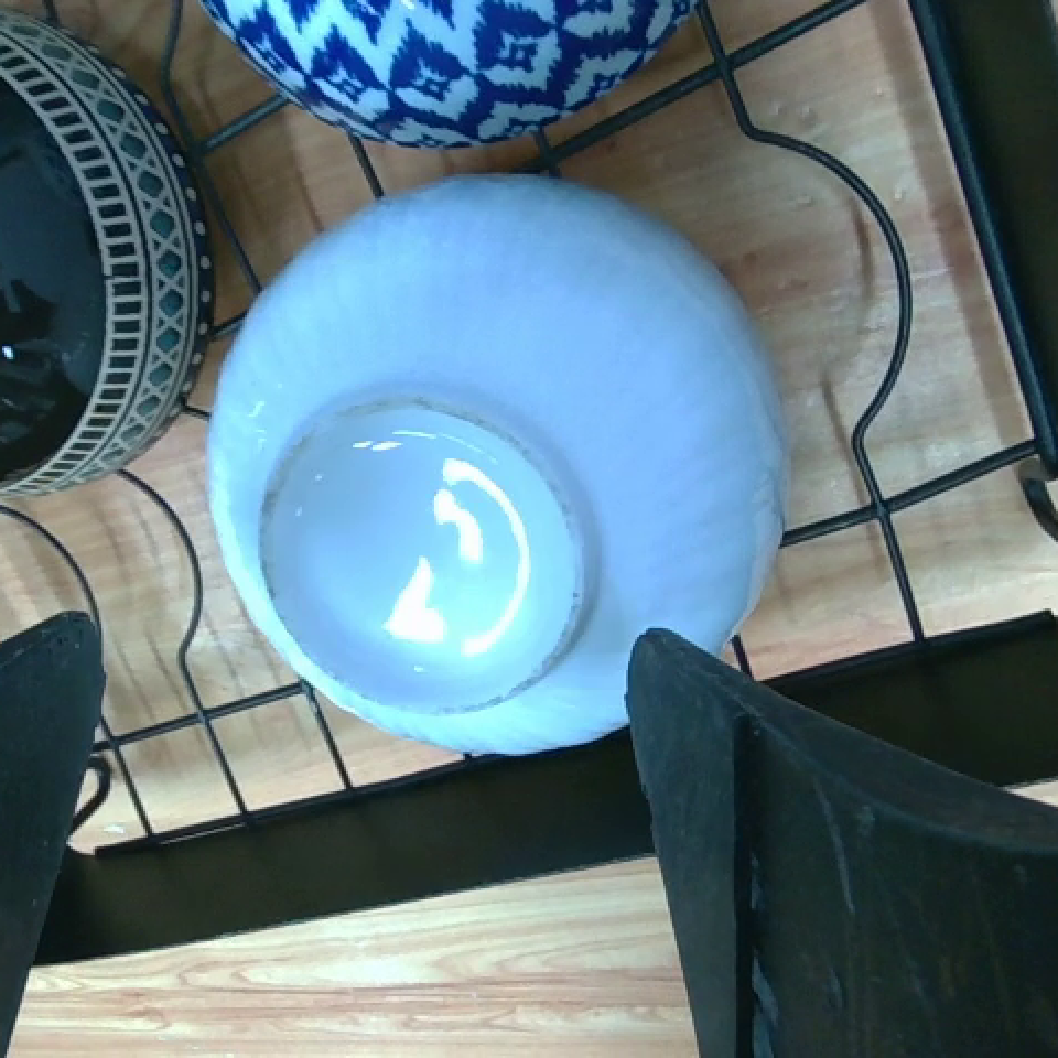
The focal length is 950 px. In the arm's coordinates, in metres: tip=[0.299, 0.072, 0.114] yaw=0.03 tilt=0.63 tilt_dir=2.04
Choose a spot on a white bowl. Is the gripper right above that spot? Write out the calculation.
White bowl: at (494, 441)
Going straight down, the gripper lands at: (373, 621)
Gap right in the picture: about 0.020 m
Gap up in the picture: about 0.030 m
Picture right, in the arm's axes = (cos(yaw), sin(yaw)) = (cos(0.03), sin(0.03)) = (1.000, 0.030)
Picture up, in the arm's axes = (-sin(yaw), cos(yaw)) = (-0.030, 1.000)
Move = gap right * picture right + gap up * picture up = 0.020 * (1.000, 0.030) + 0.030 * (-0.030, 1.000) = (0.019, 0.031) m
Target = tip + move = (0.299, 0.072) + (0.019, 0.031) = (0.318, 0.103) m
Distance to move = sqrt(0.019^2 + 0.031^2) = 0.036 m
Lined up (within 0.02 m)? 0.036 >= 0.02, so no
